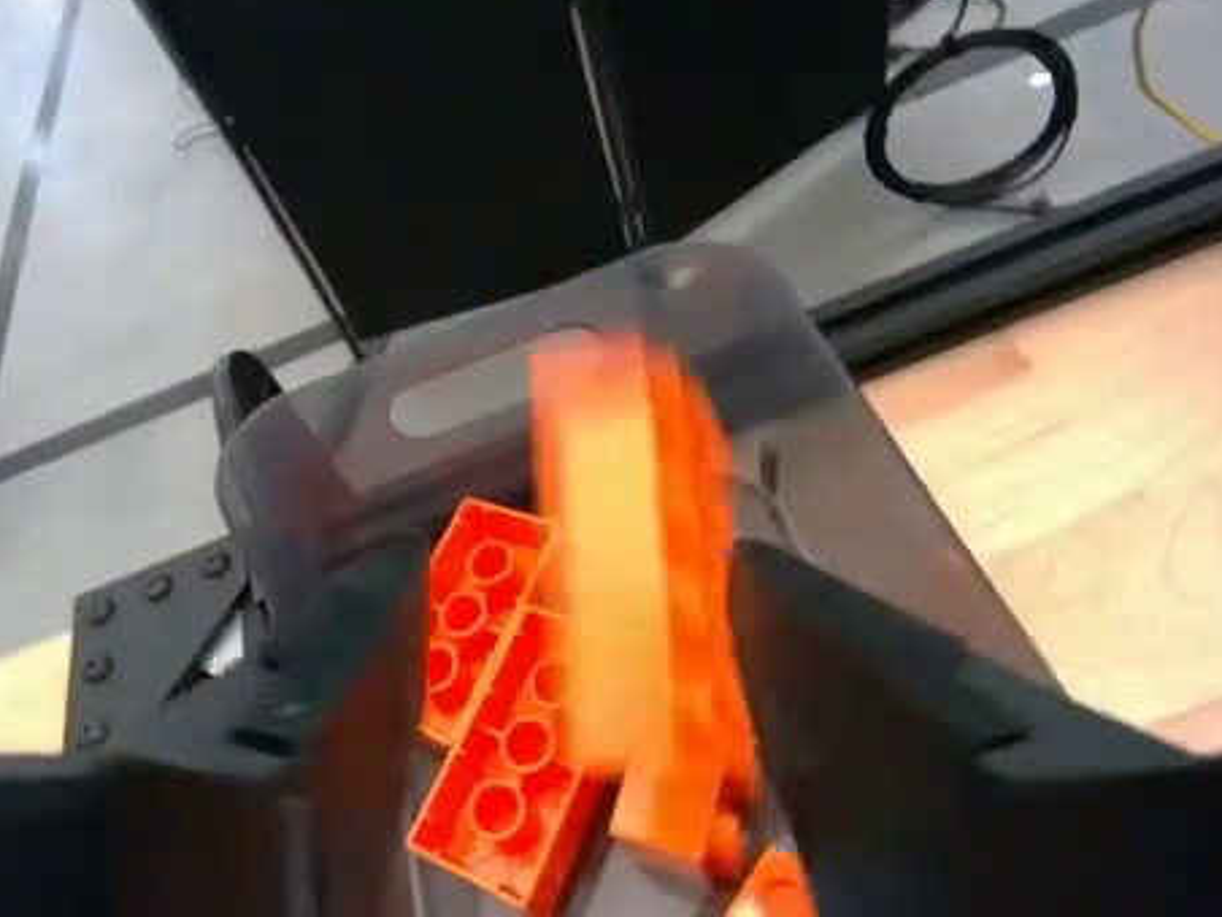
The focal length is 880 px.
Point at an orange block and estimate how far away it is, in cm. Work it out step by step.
Position in the image: (504, 820)
Edges: (466, 727), (595, 790)
Size in the image = sqrt((595 - 466)^2 + (790 - 727)^2) = 144 px
Real size ≈ 3.3 cm
Distance from the camera = focal length * real size / size in the image = 880 * 3.3 / 144 = 20.2 cm
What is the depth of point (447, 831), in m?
0.197
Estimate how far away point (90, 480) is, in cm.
163.2
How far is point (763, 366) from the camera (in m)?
0.202
